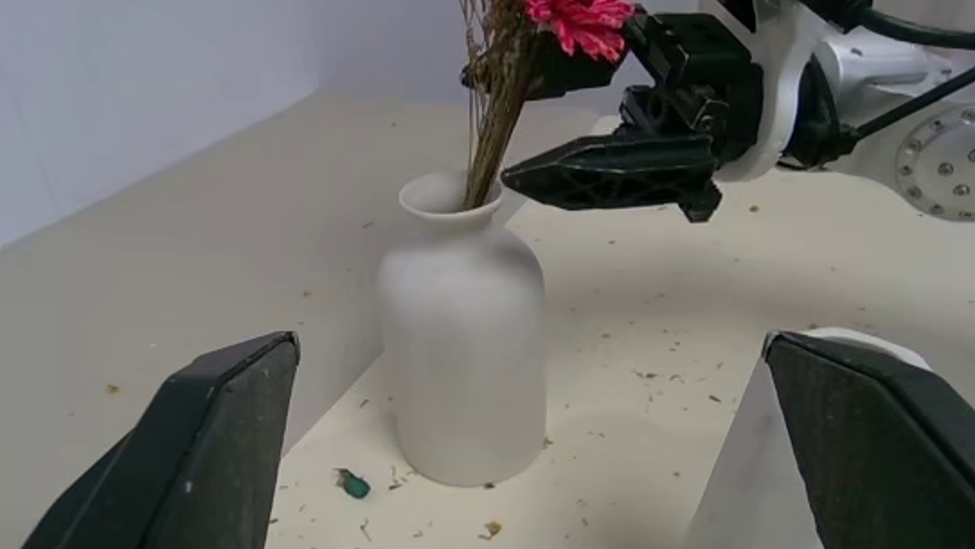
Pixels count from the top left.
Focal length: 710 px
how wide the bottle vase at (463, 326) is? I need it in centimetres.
7.3
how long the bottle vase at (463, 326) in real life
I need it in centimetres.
15.1
